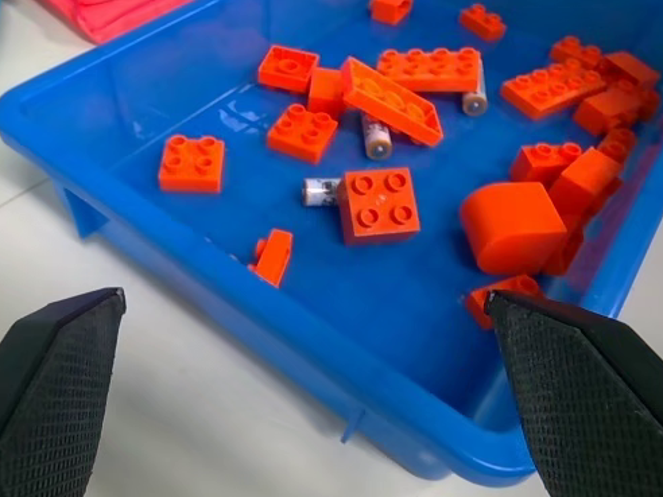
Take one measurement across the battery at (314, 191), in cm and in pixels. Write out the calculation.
Physical size ≈ 1.6 cm
Endpoints: (302, 191), (336, 191)
Size in the image = 336 - 302 = 34 px
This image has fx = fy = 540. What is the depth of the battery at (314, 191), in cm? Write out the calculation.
Depth = focal length * physical size / size in the image = 540 * 1.6 / 34 = 25.4 cm
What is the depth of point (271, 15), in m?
0.314
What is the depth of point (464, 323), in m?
0.229
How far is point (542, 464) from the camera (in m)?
0.084
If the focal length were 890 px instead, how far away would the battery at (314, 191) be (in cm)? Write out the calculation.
Depth = focal length * physical size / size in the image = 890 * 1.6 / 34 = 41.9 cm
